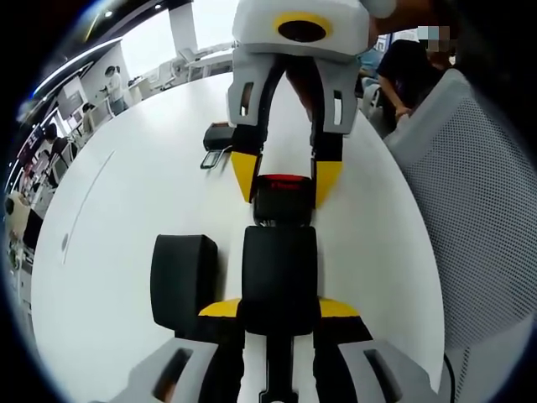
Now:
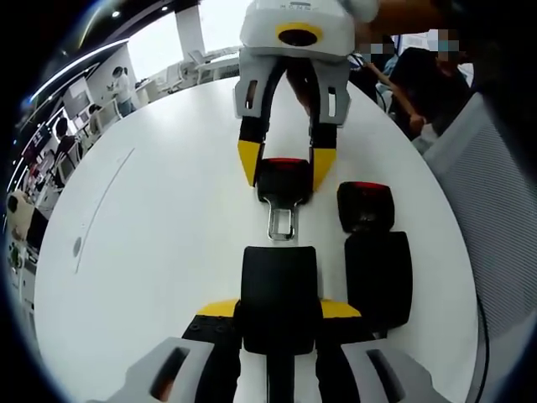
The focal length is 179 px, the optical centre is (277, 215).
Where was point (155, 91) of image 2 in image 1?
[148, 88]
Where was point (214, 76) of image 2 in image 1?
[203, 74]
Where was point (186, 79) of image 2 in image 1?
[179, 76]
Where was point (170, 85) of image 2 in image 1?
[163, 82]
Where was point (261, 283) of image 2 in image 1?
[165, 257]
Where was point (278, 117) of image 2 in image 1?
hidden
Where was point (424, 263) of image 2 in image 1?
[365, 256]
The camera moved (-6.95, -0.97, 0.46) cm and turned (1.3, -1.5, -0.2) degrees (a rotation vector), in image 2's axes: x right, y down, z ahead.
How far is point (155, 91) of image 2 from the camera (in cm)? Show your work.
Same point in image 1: (148, 88)
Lens distortion: too large to triangulate
Depth by eye ≈ 222.4 cm
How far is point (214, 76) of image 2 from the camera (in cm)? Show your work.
Same point in image 1: (203, 74)
Lens distortion: too large to triangulate
Depth by eye ≈ 171.1 cm
